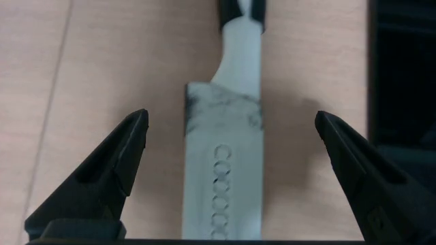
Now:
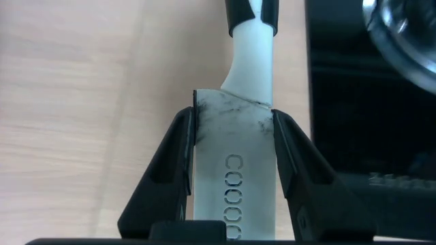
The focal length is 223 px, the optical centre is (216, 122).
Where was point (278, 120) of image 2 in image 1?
on the gripper
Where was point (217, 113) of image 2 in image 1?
moved
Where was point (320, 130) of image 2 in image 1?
[376, 84]
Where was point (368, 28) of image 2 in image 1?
out of view
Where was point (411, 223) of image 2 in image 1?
out of view
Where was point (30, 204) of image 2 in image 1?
out of view
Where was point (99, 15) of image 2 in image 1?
out of view
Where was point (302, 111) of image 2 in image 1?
[349, 54]
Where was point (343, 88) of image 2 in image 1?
[416, 18]
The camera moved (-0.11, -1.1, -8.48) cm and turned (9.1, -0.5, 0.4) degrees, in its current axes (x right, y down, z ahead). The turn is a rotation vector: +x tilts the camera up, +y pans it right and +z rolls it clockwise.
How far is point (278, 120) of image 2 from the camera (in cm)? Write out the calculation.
Match in image 1: it moves with the camera, so can't triangulate
Depth ~ 11.1 cm
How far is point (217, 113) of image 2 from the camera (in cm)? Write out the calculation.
Match in image 1: it moved, so can't triangulate
Depth ~ 11.6 cm
